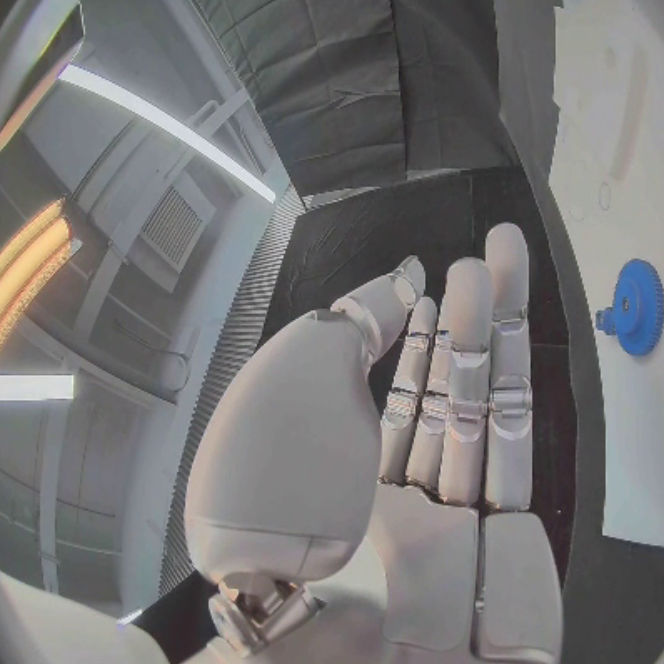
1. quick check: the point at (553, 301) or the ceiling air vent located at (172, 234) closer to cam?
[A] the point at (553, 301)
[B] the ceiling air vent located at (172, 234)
A
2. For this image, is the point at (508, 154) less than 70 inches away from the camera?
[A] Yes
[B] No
A
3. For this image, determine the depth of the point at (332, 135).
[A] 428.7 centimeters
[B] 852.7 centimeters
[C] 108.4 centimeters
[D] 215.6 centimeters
C
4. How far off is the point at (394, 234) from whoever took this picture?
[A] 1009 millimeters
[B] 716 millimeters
A
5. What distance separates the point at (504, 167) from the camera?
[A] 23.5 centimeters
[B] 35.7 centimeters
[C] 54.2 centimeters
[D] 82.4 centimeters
D
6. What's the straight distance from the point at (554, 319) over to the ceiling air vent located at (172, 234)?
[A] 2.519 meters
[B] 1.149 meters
A
